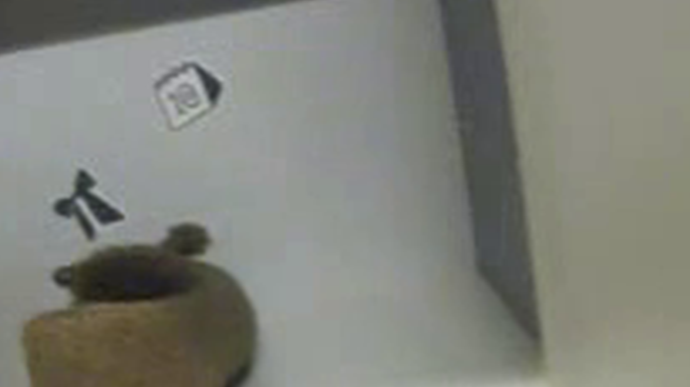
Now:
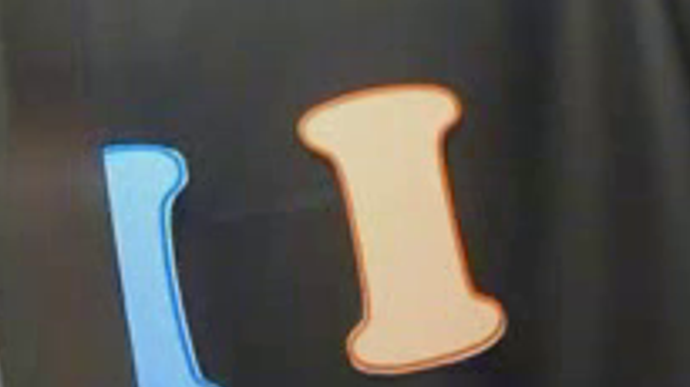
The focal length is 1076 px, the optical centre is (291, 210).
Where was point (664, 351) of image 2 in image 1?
out of view
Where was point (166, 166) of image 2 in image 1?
out of view
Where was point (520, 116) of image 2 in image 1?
out of view
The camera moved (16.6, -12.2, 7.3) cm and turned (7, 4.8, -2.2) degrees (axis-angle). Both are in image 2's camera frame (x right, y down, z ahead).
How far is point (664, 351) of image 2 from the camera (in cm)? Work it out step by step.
Same point in image 1: out of view, so can't triangulate
Estimated depth ≈ 104.4 cm
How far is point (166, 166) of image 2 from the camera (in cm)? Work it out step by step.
Same point in image 1: out of view, so can't triangulate
Estimated depth ≈ 94.9 cm
